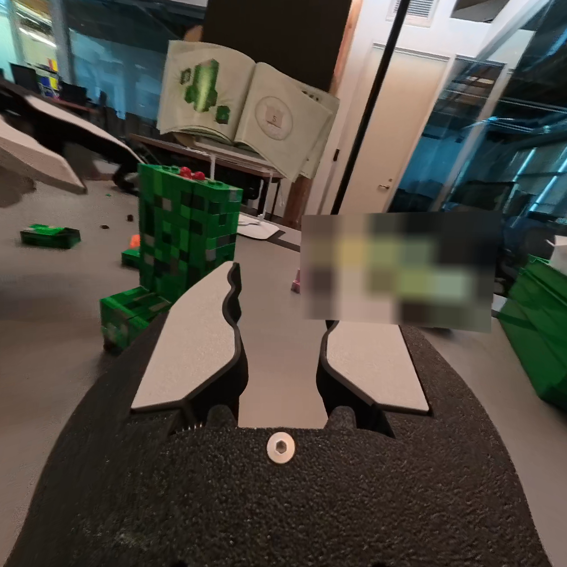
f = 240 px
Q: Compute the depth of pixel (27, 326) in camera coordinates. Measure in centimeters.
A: 19.7 centimeters.
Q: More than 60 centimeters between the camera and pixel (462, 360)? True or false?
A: False.
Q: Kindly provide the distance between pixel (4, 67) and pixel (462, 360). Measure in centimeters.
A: 679.1 centimeters.
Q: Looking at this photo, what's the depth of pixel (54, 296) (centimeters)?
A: 23.4 centimeters.
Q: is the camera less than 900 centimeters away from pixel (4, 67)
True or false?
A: True.
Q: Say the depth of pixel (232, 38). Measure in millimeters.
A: 494 millimeters.
